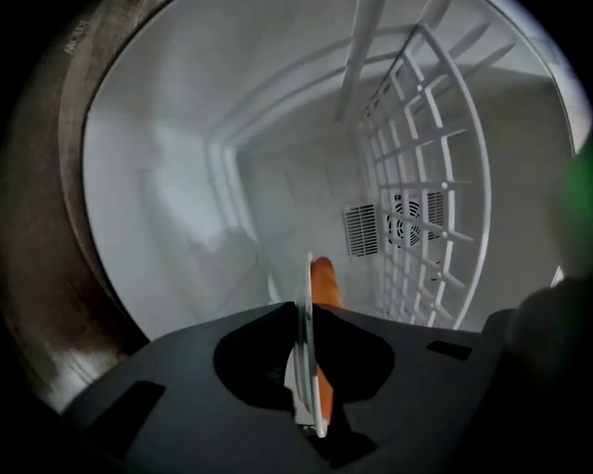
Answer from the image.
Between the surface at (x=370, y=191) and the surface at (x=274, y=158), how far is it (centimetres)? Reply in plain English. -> About 15.4 cm, straight-line.
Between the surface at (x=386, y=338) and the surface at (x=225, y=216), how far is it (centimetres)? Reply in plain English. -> About 20.2 cm, straight-line.
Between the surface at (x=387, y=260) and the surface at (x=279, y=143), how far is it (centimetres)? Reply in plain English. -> About 26.3 cm, straight-line.
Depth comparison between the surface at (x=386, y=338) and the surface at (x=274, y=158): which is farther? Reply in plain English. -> I think the surface at (x=274, y=158).
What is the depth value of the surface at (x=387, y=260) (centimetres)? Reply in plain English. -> I'd say 22.1 cm.
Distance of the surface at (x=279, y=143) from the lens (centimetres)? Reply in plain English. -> About 18.5 cm from the camera.
